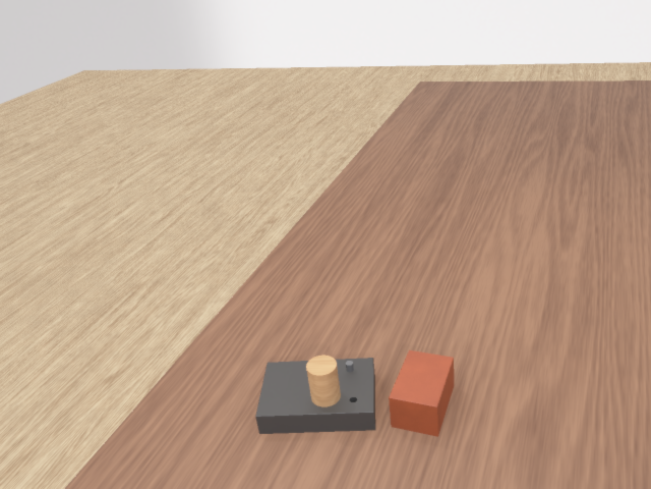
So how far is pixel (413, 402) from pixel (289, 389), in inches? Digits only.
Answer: 4.8
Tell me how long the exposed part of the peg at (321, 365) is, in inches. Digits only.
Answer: 1.5
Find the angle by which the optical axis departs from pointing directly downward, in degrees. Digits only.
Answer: 61
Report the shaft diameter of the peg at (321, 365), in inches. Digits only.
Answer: 1.1
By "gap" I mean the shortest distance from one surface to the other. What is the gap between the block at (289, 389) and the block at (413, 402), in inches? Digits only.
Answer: 0.5
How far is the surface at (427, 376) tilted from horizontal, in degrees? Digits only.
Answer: 0
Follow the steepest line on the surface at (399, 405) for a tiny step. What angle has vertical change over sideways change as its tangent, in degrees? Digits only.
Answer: 90
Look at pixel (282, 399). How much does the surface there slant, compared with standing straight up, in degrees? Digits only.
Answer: 90
